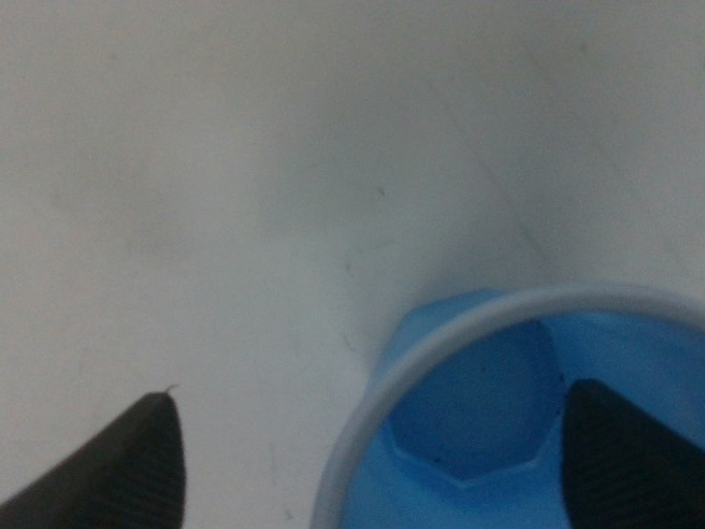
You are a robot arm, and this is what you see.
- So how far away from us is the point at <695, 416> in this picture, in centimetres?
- Roughly 14.9 centimetres.
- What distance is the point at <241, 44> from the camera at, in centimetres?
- Roughly 15.4 centimetres.
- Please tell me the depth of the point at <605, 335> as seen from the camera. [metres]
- Roughly 0.155 metres.
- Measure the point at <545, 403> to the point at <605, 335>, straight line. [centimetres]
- Roughly 2.1 centimetres.
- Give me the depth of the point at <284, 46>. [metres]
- Roughly 0.154 metres.
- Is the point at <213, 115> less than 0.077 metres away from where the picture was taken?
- No.
